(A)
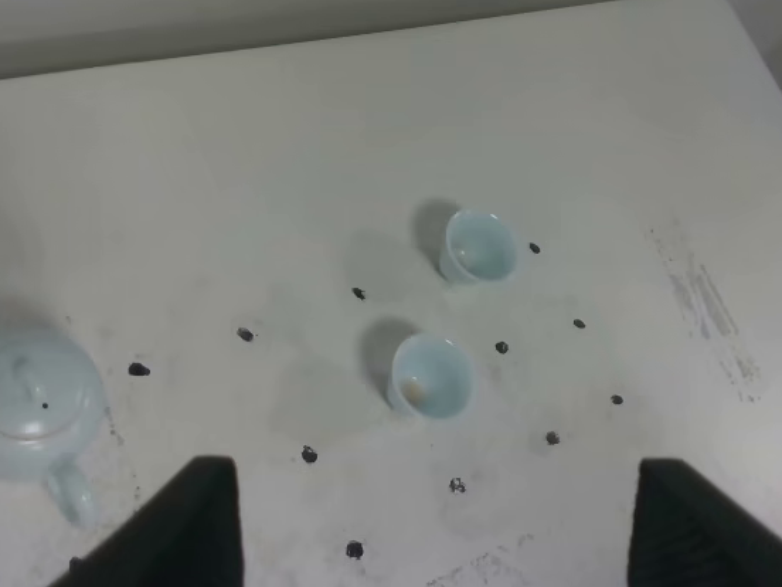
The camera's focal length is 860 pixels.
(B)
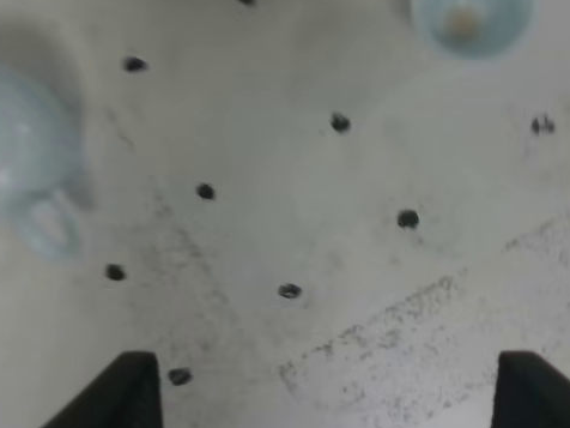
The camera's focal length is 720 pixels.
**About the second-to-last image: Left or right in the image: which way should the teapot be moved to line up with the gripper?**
Right.

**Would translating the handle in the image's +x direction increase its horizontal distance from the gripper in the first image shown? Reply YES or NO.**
NO.

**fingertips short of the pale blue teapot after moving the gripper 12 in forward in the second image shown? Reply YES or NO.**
NO.

